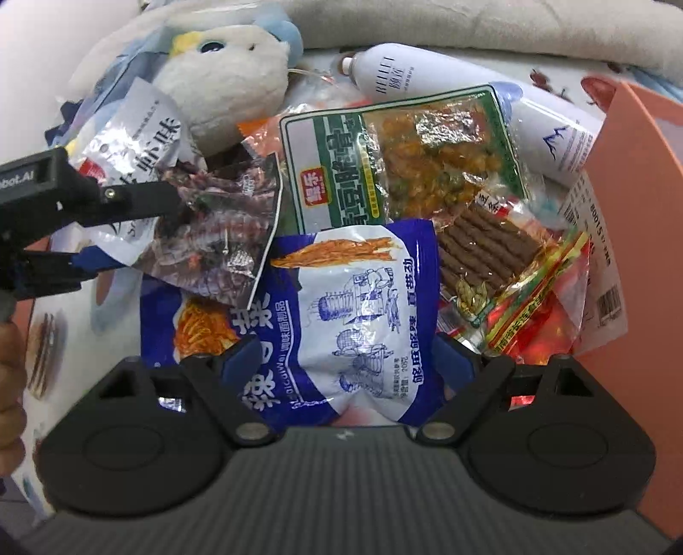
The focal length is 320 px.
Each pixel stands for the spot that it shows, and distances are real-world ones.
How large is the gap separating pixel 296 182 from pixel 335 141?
0.118 ft

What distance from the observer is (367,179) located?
188 millimetres

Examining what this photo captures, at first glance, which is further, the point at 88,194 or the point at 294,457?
the point at 88,194

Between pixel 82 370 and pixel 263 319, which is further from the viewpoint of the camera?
pixel 82 370

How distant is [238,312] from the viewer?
15.5 cm

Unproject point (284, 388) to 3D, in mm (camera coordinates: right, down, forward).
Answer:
(-29, 59, 142)

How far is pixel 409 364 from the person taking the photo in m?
0.143

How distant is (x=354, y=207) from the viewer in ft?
0.624

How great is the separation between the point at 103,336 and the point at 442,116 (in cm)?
30.3

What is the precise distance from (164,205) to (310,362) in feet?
0.363

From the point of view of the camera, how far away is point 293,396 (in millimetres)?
142

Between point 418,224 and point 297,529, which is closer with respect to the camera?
point 297,529

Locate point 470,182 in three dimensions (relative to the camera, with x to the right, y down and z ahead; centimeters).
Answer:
(7.5, -5.0, 17.5)

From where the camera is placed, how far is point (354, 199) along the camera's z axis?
190 millimetres

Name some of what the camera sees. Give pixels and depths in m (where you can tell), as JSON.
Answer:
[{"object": "blue-and-white spicy strip pack", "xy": [341, 299], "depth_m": 0.150}, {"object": "orange box wall", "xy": [631, 222]}, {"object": "white spray bottle", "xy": [455, 73], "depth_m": 0.182}, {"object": "red-and-yellow pack", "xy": [538, 316], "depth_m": 0.138}]

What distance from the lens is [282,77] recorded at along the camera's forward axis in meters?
0.223

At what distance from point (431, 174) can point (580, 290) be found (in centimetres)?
10.8

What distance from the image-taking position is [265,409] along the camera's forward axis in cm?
14.0
